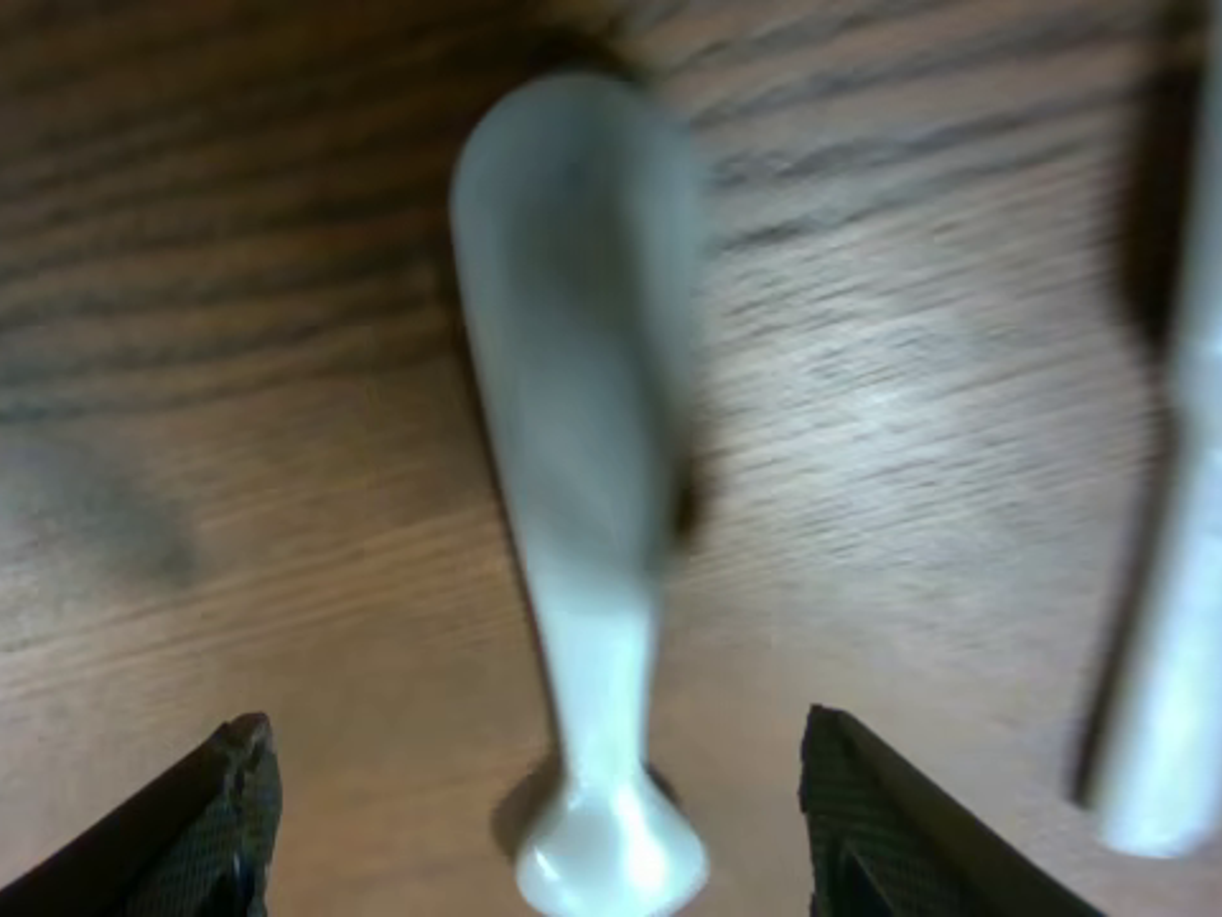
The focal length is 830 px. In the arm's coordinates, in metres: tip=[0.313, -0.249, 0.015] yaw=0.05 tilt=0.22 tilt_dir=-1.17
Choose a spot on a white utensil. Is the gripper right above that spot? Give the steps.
White utensil: pixel (574, 182)
Going straight down, the gripper lands at: (507, 612)
Gap right in the image ≈ 0.006 m
Gap up in the image ≈ 0.060 m
Image right, in the arm's axes = (cos(yaw), sin(yaw)) = (cos(0.05), sin(0.05)) = (0.999, 0.050)
Image up, in the arm's axes = (-sin(yaw), cos(yaw)) = (-0.050, 0.999)
Move = gap right × image right + gap up × image up = 0.006 × (0.999, 0.050) + 0.060 × (-0.050, 0.999) = (0.003, 0.060) m
New position = tip + move = (0.313, -0.249) + (0.003, 0.060) = (0.316, -0.189) m
Length of the move = √(0.003² + 0.060²) = 0.060 m
Lined up (within 0.02 m)? 0.060 ≥ 0.02, so no
